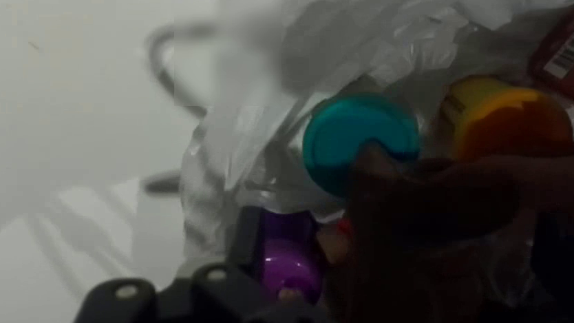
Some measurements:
Which is at less depth: the purple cap seen at 292,270 or pixel 195,291? pixel 195,291
Which is at less depth: pixel 519,192 or the yellow bottle seen at 477,102? pixel 519,192
Which is at less depth: pixel 504,40 or pixel 426,190? pixel 426,190
